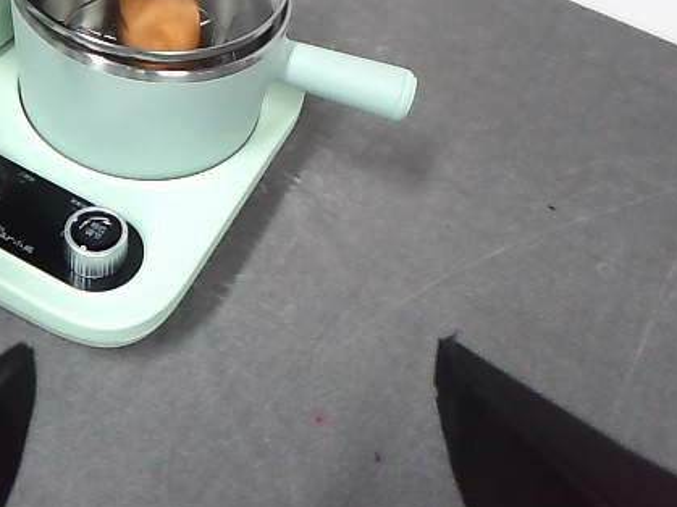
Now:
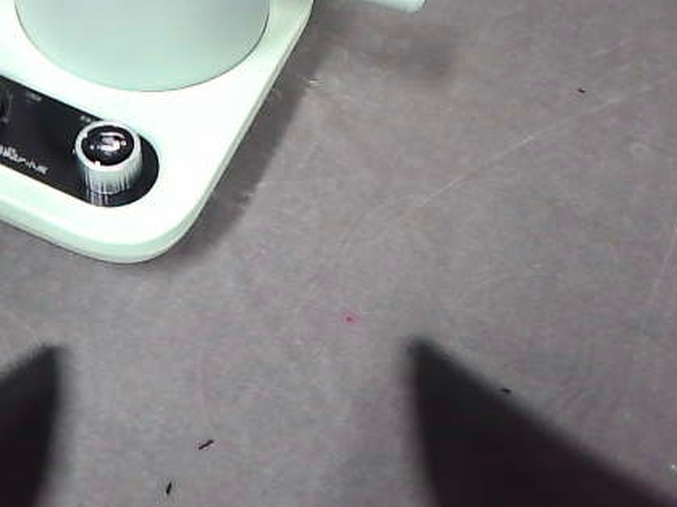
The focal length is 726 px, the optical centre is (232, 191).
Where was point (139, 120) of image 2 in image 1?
[129, 207]
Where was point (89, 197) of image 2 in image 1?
[72, 280]
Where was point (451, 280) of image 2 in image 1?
[420, 386]
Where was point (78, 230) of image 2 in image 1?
[57, 310]
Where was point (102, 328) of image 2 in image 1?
[72, 412]
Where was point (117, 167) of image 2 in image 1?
[103, 252]
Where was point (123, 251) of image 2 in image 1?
[100, 335]
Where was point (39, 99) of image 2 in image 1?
[33, 179]
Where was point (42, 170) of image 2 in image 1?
[29, 249]
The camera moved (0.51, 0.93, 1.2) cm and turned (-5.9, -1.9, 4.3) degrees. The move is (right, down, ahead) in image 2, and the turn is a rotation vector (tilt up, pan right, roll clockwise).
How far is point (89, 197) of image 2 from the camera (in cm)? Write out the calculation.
Same point in image 1: (72, 280)
Lens distortion: small
Corrected for the turn = (72, 280) rotated by (5.9, 1.9, -4.3) degrees = (102, 215)
Disparity in y = 215 - 197 = 18 px
Pixels from centre = 215 - 191 = 24 px
Depth = (focal length × move down - pixels from centre × move ahead) / disparity = (726 × 0.93 - 24 × 1.2) / 18 = (675.18 - 28.8) / 18 = 646.38 / 18 = 35.9 cm
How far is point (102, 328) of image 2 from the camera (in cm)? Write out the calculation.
Same point in image 1: (72, 412)
Lens distortion: small
Corrected for the turn = (72, 412) rotated by (5.9, 1.9, -4.3) degrees = (115, 341)
Disparity in x = 115 - 102 = 13 px
Pixels from centre = 115 - 232 = -117 px
Depth = (focal length × move right - pixels from centre × move ahead) / disparity = (726 × 0.51 - (-117) × 1.2) / 13 = (370.26 - (-140.4)) / 13 = 510.66 / 13 = 39.3 cm
